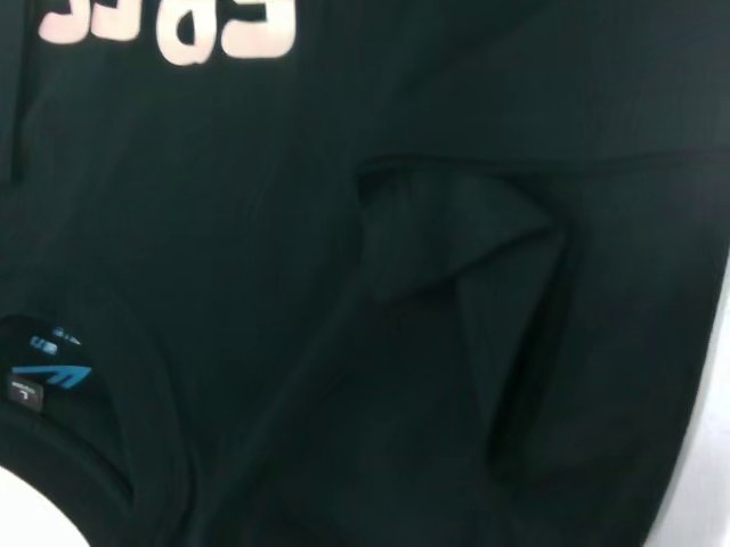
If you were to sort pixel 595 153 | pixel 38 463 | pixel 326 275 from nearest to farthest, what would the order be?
pixel 595 153, pixel 326 275, pixel 38 463

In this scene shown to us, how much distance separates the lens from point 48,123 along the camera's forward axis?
0.322 metres

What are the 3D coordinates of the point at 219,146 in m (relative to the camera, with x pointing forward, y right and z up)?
(0.272, -0.060, 0.050)

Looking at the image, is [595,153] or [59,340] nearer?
[595,153]

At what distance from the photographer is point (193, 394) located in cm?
26.5

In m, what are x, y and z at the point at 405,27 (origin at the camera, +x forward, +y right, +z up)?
(0.238, 0.011, 0.085)

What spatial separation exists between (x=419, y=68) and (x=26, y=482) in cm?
23.3

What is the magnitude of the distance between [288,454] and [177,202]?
0.360 ft

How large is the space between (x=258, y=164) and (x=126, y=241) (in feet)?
0.233

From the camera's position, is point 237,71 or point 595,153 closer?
point 595,153

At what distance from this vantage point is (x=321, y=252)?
0.811ft

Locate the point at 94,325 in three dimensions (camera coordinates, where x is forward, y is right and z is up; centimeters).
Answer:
(29.2, -11.7, -2.1)

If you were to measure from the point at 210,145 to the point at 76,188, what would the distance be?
0.077 meters

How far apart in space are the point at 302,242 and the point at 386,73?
66mm

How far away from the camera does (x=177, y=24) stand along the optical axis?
29.0 centimetres

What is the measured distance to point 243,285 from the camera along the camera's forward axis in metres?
0.261

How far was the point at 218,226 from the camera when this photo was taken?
0.881 ft

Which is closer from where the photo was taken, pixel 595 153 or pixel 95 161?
pixel 595 153

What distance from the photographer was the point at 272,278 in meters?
0.255

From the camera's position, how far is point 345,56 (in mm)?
249

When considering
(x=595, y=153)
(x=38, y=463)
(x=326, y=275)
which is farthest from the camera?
(x=38, y=463)

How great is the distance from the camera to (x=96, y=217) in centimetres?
30.1

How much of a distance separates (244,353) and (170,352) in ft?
0.114
